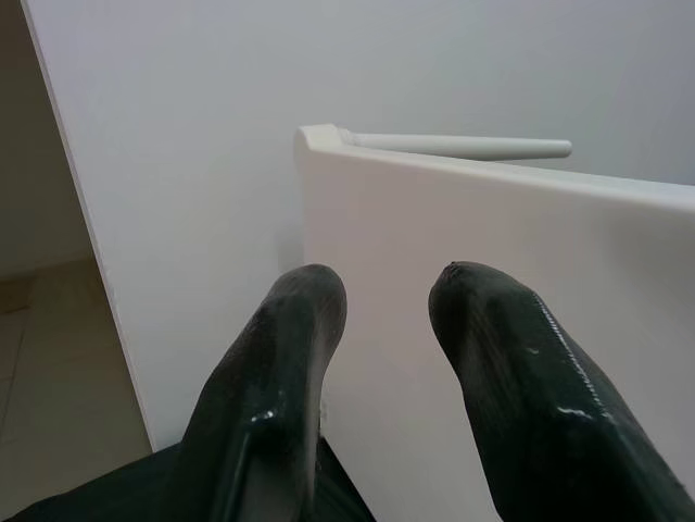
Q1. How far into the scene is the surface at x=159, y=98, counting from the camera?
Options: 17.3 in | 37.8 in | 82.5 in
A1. 17.3 in

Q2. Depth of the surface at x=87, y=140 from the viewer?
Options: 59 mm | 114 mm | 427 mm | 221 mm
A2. 427 mm

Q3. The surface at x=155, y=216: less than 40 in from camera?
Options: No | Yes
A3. Yes

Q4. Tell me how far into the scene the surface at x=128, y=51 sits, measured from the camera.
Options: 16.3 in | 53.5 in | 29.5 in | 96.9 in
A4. 16.3 in

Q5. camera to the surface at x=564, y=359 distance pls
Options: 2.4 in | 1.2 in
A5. 2.4 in

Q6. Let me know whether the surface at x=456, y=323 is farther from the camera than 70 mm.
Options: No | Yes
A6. Yes

